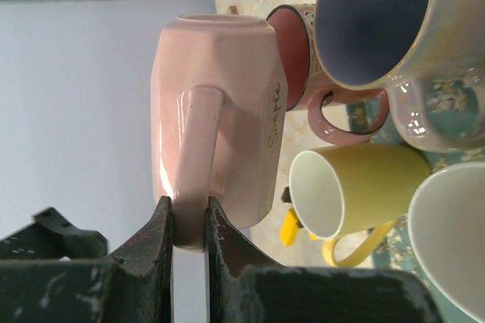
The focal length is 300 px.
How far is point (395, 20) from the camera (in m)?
0.162
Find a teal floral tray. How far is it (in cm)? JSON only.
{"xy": [451, 104], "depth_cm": 23.4}
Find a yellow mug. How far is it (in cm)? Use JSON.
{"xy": [355, 182], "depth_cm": 22.8}
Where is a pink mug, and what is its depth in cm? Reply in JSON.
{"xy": [313, 91], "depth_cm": 22.5}
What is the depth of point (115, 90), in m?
0.686
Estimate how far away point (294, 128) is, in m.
0.463
